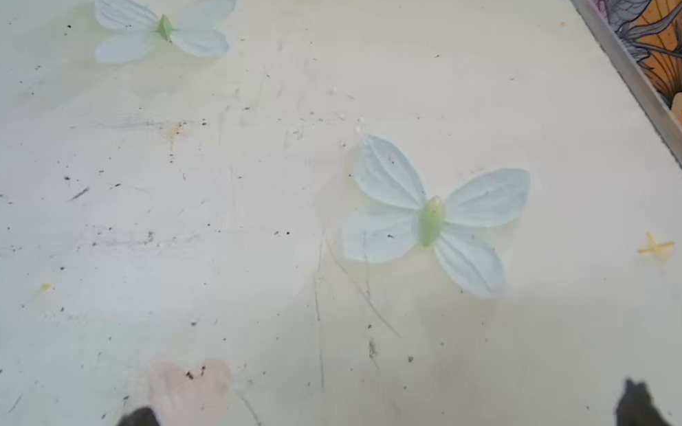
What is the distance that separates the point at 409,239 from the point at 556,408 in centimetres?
9.8

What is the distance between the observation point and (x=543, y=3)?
1.194ft

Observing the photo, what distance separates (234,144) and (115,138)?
70 mm

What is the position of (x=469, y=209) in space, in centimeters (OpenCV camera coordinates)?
(7.3, -0.2, 25.2)

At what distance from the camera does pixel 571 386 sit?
200 millimetres

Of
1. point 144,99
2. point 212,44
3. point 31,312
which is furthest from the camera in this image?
point 212,44

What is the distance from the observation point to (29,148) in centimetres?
28.3

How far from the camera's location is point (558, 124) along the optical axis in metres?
0.288

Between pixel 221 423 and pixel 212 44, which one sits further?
pixel 212 44

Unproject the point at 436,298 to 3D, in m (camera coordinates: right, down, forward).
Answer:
(0.047, 0.038, 0.225)

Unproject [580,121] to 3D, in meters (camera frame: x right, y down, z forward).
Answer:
(0.161, -0.057, 0.289)

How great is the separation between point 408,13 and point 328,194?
181 mm

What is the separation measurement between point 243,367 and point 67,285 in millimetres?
94

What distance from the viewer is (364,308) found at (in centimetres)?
22.3

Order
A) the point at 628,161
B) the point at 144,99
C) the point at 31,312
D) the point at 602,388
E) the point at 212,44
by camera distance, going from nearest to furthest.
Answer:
the point at 602,388
the point at 31,312
the point at 628,161
the point at 144,99
the point at 212,44

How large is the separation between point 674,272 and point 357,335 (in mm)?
169

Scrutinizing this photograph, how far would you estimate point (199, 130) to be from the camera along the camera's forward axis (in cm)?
28.8

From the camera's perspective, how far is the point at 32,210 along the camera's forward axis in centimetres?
25.9

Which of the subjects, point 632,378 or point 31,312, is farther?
point 31,312

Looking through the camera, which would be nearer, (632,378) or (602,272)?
(632,378)

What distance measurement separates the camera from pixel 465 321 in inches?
8.58

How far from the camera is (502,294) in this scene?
0.225 metres

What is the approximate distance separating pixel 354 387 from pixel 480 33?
0.264 meters
